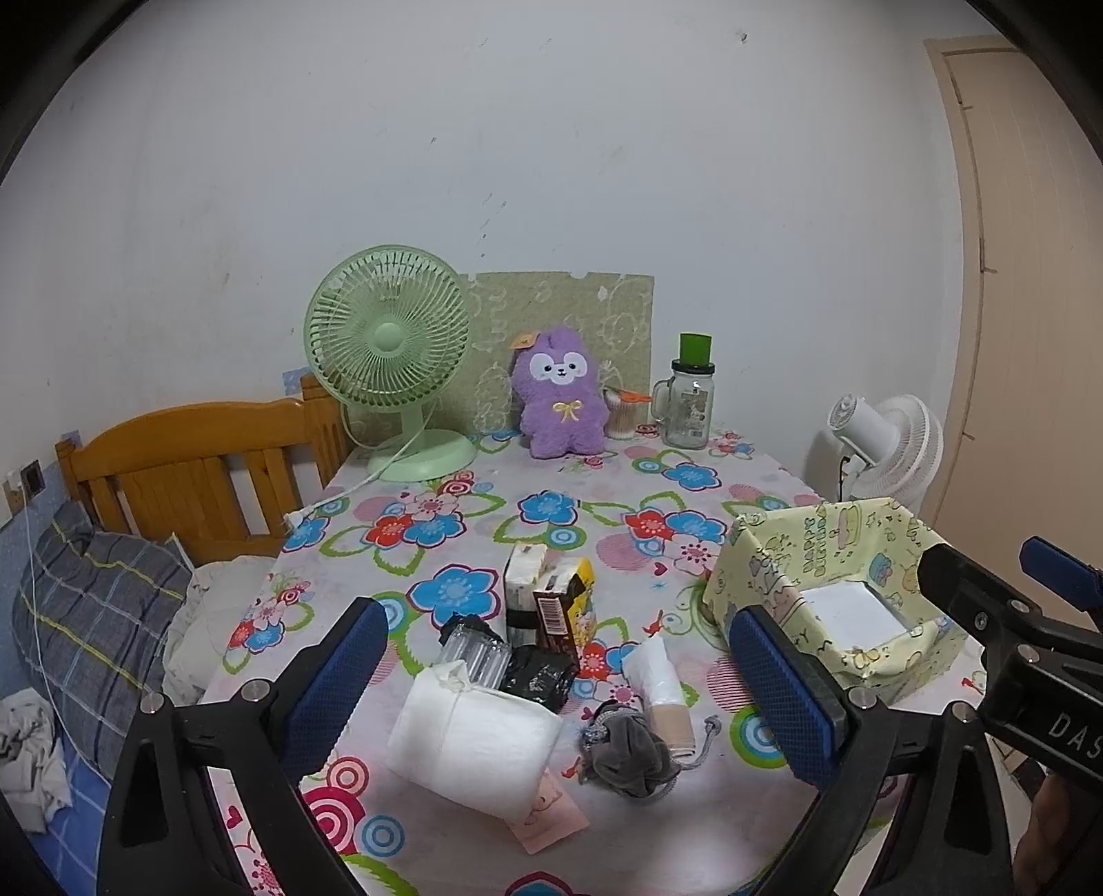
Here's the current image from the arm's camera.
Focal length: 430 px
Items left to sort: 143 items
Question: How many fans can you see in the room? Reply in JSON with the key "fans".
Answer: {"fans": 2}

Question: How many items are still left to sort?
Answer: There are 143 items left to sort.

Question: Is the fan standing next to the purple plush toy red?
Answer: No, that fan is light green.

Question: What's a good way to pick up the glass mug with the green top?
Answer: Grip it gently by the handle.

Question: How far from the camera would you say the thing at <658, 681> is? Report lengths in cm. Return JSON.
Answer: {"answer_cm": 25.8}

